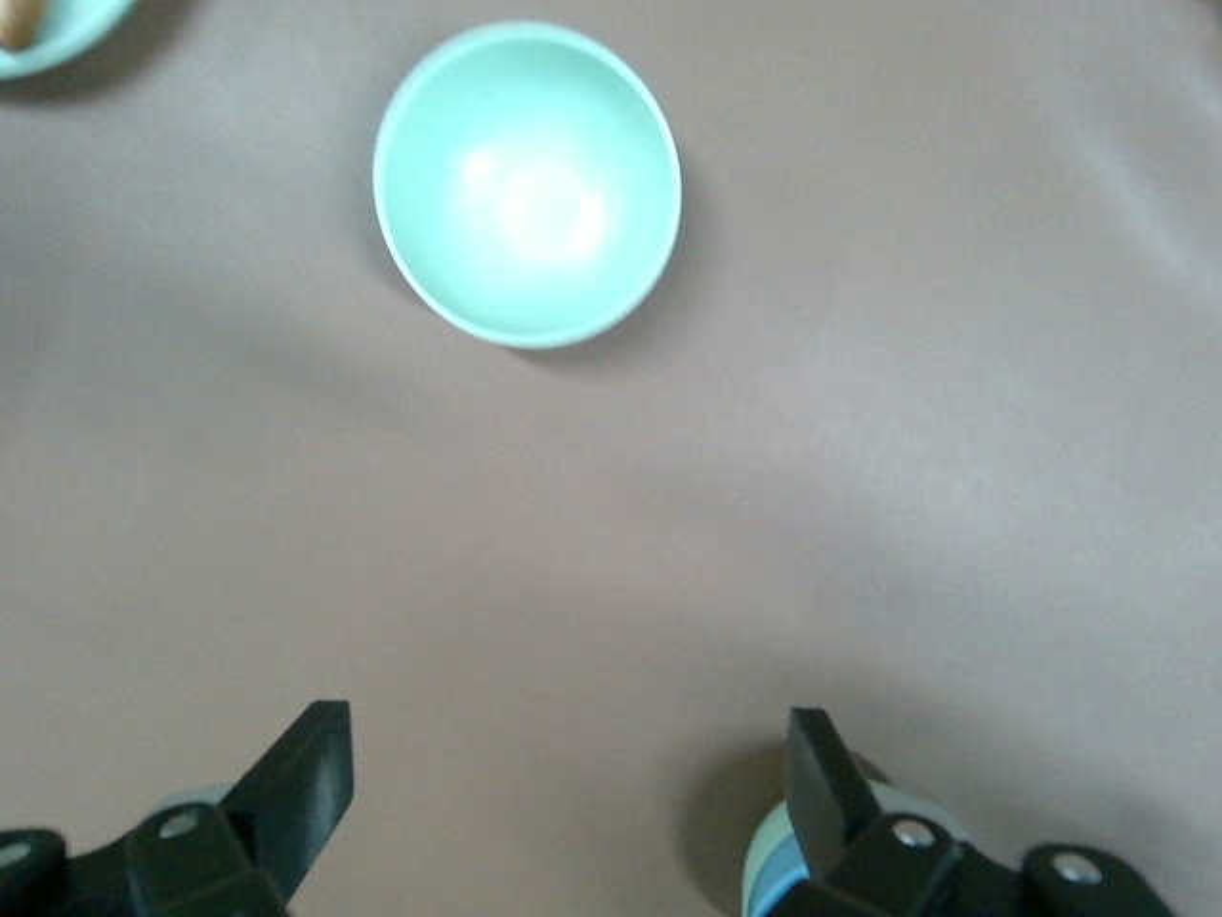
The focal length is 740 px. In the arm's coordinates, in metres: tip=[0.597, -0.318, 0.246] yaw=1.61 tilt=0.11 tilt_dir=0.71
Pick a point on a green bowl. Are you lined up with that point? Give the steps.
Green bowl: at (527, 191)
Spot straight below the gripper: (568, 502)
Gap right in the picture ≈ -0.015 m
Gap up in the picture ≈ 0.163 m
Picture right, in the arm's axes = (cos(yaw), sin(yaw)) = (cos(1.61), sin(1.61)) = (-0.039, 0.999)
Picture up, in the arm's axes = (-sin(yaw), cos(yaw)) = (-0.999, -0.039)
Move = gap right * picture right + gap up * picture up = -0.015 * (-0.039, 0.999) + 0.163 * (-0.999, -0.039) = (-0.162, -0.021) m
New position = tip + move = (0.597, -0.318) + (-0.162, -0.021) = (0.435, -0.339) m
Distance to move = sqrt((-0.162)^2 + (-0.021)^2) = 0.163 m
Lined up (within 0.02 m)? 0.163 >= 0.02, so no
